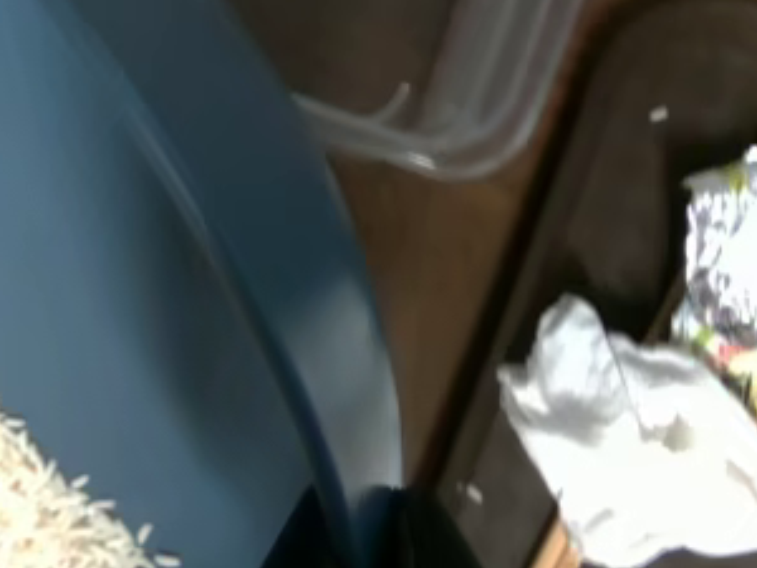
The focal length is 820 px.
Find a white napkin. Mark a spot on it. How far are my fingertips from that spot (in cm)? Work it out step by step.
Where the fingertips would meet: at (364, 526), depth: about 9.5 cm
White napkin: at (649, 448), depth: about 25.4 cm
Ahead = object depth - fingertip depth = 25.4 - 9.5 = 15.9 cm
Right of the fingertips: about 8.7 cm
Down from the fingertips: about 3.2 cm
Total distance = sqrt(ahead^2 + right^2 + down^2) = sqrt(15.9^2 + 8.7^2 + 3.2^2) = 18.4 cm
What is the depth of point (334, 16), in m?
0.273
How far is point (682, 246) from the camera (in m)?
0.287
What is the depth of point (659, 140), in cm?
28.6
